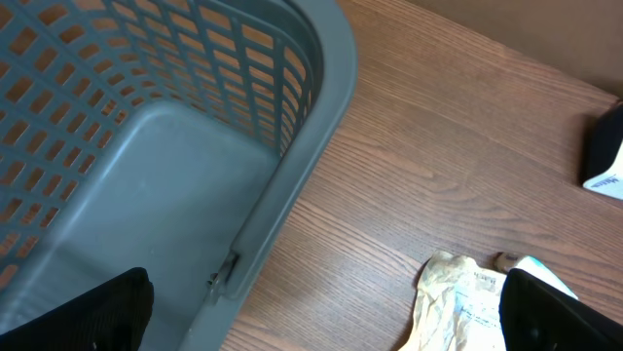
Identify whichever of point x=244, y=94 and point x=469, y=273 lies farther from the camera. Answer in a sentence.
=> Point x=469, y=273 is farther.
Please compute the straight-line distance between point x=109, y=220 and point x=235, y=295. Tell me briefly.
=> Straight line: 0.322 meters.
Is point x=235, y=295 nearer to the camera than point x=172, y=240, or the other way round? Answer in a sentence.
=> Point x=235, y=295 is closest.
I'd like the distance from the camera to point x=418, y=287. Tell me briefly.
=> About 0.408 meters.
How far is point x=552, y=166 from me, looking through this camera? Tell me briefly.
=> Roughly 0.455 meters.
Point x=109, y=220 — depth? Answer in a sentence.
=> It's 0.396 meters away.
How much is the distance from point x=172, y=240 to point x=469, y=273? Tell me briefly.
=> Estimated: 0.367 meters.
